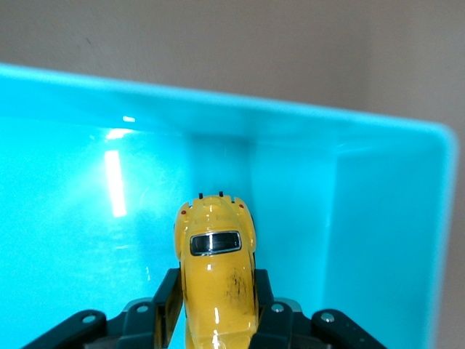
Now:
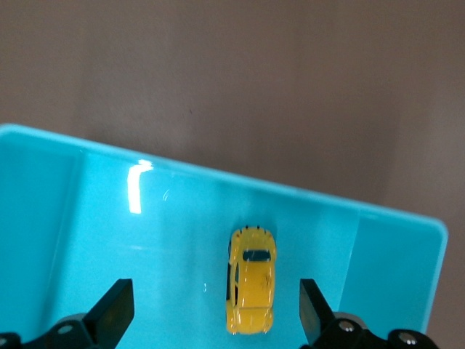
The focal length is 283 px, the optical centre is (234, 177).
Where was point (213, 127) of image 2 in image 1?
[125, 58]
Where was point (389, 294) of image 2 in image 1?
[386, 242]
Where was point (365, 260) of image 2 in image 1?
[351, 206]
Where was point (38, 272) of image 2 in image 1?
out of view
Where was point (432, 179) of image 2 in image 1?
[421, 95]
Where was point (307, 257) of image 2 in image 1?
[278, 214]
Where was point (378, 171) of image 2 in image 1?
[353, 93]
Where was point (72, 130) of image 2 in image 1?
out of view
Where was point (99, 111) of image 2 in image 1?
out of view
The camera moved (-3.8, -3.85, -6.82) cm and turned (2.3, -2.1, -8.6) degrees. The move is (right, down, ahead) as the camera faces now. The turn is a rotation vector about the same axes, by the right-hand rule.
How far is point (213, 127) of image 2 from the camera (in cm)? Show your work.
Same point in image 1: (125, 58)
Lens distortion: small
Corrected for the turn = (125, 58) rotated by (-2.3, 2.1, 8.6) degrees = (156, 59)
Shift in y = 59 − 127 = -68 px
Pixels from centre = 59 − 177 = -118 px
Depth = (focal length × move down − pixels from centre × move ahead) ÷ shift = (283 × (-3.85) − (-118) × (-6.82)) ÷ (-68) = (-1089.55 − 804.76) ÷ (-68) = -1894.31 ÷ (-68) = 27.9 cm
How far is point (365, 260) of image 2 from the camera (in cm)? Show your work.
Same point in image 1: (351, 206)
Lens distortion: small
Corrected for the turn = (351, 206) rotated by (-2.3, 2.1, 8.6) degrees = (357, 236)
Shift in y = 236 − 260 = -24 px
Pixels from centre = 236 − 177 = 59 px
Depth = (focal length × move down − pixels from centre × move ahead) ÷ shift = (283 × (-3.85) − 59 × (-6.82)) ÷ (-24) = (-1089.55 − (-402.38)) ÷ (-24) = -687.17 ÷ (-24) = 28.6 cm
